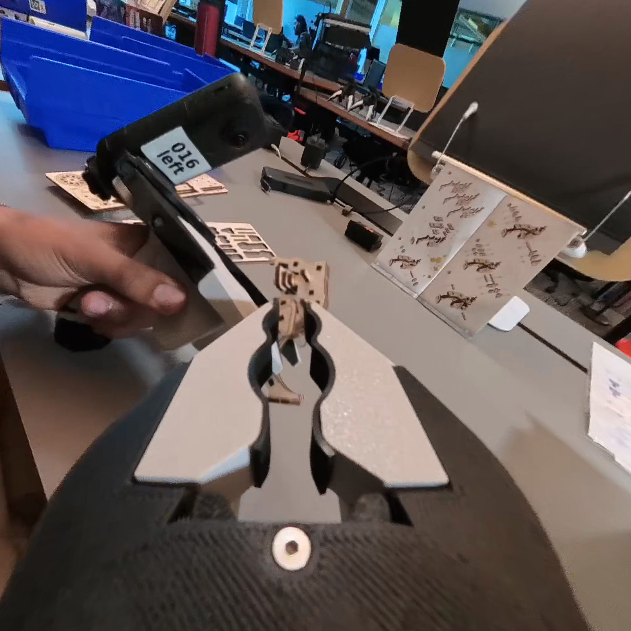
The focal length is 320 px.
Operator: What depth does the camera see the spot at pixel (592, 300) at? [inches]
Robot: I'd estimate 129.0 inches.
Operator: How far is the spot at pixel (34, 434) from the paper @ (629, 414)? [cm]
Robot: Approximately 61.8 centimetres.
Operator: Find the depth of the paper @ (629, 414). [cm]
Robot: Somewhere near 42.5 centimetres.
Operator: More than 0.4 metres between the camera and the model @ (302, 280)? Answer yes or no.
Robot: no
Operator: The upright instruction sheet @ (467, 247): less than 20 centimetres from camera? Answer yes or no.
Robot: no
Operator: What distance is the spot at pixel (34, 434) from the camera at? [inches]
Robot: 6.6 inches, roughly.
